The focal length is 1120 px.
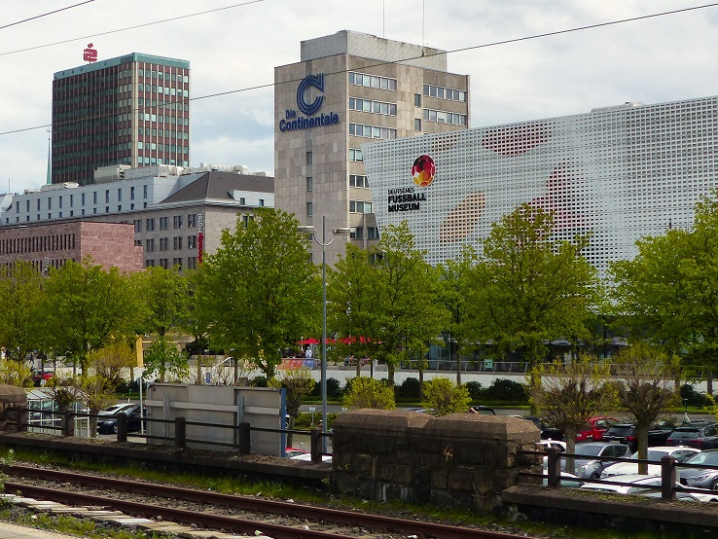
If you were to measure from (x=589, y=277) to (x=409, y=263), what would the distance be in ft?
38.6

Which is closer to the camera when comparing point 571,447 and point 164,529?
point 164,529

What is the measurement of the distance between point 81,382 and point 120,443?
3416cm

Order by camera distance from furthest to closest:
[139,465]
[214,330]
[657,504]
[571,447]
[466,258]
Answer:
[466,258]
[214,330]
[571,447]
[139,465]
[657,504]

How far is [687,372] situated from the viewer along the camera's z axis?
60869mm

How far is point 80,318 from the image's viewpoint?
77.1m

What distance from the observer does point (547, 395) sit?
139 ft

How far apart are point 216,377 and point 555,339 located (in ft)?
72.8

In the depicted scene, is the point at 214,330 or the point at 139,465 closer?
the point at 139,465

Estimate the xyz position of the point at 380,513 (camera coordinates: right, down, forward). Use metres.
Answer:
(0.37, 4.14, 19.23)

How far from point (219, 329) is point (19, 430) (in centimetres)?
3435

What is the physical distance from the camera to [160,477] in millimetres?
24045

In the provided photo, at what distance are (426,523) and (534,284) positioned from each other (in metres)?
47.6

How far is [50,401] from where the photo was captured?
57.4 meters

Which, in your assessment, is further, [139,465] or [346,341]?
[346,341]

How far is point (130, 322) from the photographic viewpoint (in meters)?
79.8

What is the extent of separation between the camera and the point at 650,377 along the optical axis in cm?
4321

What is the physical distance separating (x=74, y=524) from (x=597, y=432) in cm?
3788

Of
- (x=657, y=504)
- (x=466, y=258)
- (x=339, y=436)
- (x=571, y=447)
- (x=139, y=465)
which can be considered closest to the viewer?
(x=657, y=504)

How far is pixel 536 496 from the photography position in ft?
58.5

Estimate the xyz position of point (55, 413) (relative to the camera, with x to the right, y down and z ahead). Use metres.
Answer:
(-7.15, 3.40, 26.38)

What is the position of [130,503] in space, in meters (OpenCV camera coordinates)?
(-3.99, 4.09, 19.67)

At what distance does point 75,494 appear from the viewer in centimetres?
2067
